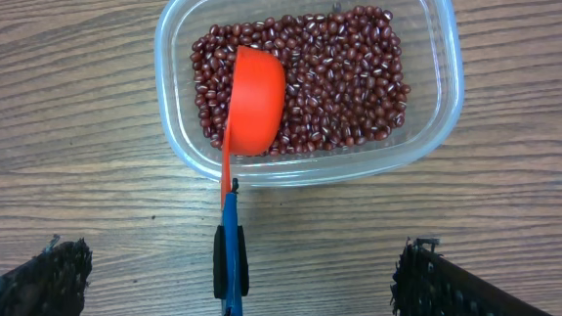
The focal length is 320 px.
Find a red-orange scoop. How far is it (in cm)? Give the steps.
Pixel: (259, 86)
Edge pixels: (226, 125), (276, 133)
Size in the image = √((276 − 226)² + (133 − 125)²) = 51 px
Actual size ≈ 2.8 cm
Depth = focal length × actual size / size in the image = 320 × 2.8 / 51 = 17.6 cm
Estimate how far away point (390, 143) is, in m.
0.197
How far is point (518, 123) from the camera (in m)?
0.227
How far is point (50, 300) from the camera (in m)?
0.078
